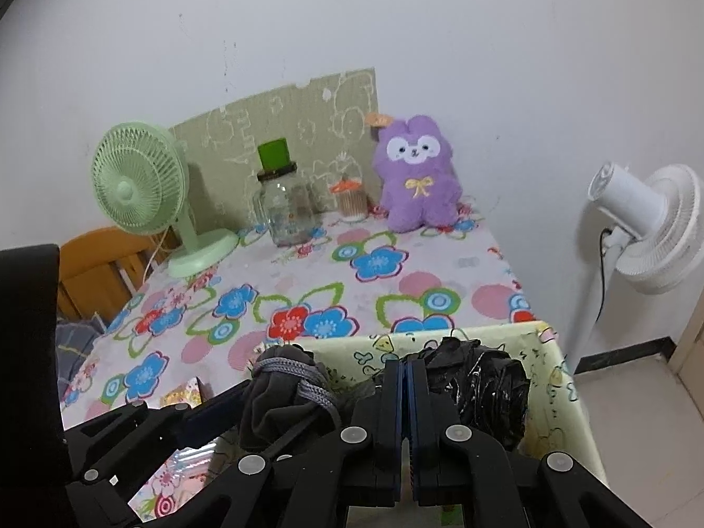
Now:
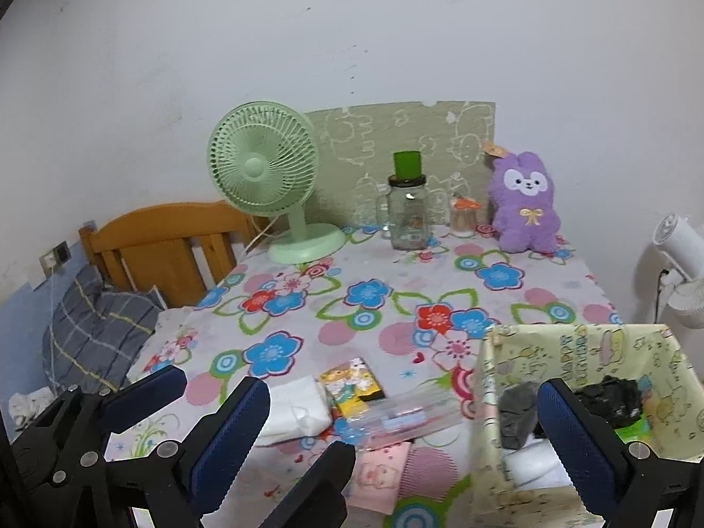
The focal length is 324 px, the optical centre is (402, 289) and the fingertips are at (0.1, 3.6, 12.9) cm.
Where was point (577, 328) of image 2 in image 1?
[378, 341]
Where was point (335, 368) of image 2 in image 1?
[174, 390]
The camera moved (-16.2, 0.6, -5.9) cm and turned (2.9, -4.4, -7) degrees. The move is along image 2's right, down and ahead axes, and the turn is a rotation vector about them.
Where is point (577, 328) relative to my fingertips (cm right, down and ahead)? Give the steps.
Same point in image 1: (378, 341)
Lens distortion: too large to triangulate
Depth by eye ≈ 25.6 cm
Right of the camera ≈ 15.6 cm
Down from the camera ≈ 3.5 cm
Offset = (right, down, depth) - fingertips = (15.6, 3.5, 25.6) - (0.1, 3.6, 12.9) = (15.5, -0.1, 12.7) cm
Between the fingers? no
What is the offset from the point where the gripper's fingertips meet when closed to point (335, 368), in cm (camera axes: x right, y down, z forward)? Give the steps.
Same point in image 1: (174, 390)
Lens distortion: too large to triangulate
Depth by eye ≈ 34.4 cm
Right of the camera ≈ -7.3 cm
Down from the camera ≈ 8.8 cm
Offset = (right, down, depth) - fingertips = (-7.3, 8.8, 34.4) - (0.1, 3.6, 12.9) = (-7.4, 5.2, 21.5) cm
Between the fingers? no
